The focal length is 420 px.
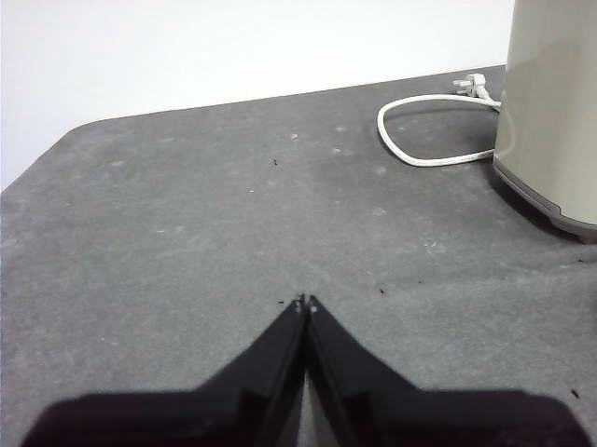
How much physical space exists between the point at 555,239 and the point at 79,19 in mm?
717

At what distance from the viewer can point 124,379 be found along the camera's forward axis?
0.879 ft

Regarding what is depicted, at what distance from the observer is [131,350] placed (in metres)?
0.288

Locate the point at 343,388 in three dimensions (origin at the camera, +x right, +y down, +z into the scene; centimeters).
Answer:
(0.7, 3.1, 7.9)

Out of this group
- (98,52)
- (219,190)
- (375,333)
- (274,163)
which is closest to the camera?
(375,333)

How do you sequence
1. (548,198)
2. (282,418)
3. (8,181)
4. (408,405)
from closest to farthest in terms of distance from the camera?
(408,405)
(282,418)
(548,198)
(8,181)

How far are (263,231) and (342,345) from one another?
0.300 metres

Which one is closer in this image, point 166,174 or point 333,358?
point 333,358

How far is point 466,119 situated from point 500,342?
14.86 inches

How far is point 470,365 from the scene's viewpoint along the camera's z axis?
24.7 cm

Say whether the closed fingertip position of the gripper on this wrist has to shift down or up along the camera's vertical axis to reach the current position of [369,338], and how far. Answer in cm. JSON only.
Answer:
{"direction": "down", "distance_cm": 4.7}

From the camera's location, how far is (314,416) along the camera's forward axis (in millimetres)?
108

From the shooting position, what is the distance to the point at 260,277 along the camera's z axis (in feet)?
1.102

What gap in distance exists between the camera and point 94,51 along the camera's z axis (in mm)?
685

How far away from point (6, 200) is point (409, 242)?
18.69 inches

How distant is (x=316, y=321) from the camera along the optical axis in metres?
0.110

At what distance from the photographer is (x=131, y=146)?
622 millimetres

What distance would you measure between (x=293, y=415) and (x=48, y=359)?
0.257 metres

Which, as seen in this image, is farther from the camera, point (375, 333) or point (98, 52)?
point (98, 52)

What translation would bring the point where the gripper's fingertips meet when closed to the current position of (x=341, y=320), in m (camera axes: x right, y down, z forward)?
(0.025, 0.039, 0.155)

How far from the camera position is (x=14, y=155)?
75.2 centimetres

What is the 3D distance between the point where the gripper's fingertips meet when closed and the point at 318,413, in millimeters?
36

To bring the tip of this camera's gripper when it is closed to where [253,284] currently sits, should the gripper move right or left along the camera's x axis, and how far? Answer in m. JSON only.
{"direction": "left", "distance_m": 0.041}

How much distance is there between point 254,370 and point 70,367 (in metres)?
0.253

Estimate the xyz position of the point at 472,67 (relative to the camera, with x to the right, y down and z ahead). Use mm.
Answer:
(299, -281, 762)

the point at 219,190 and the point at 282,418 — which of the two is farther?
the point at 219,190

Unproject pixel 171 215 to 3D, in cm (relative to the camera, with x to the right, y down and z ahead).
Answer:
(-13.8, -0.9, 43.4)
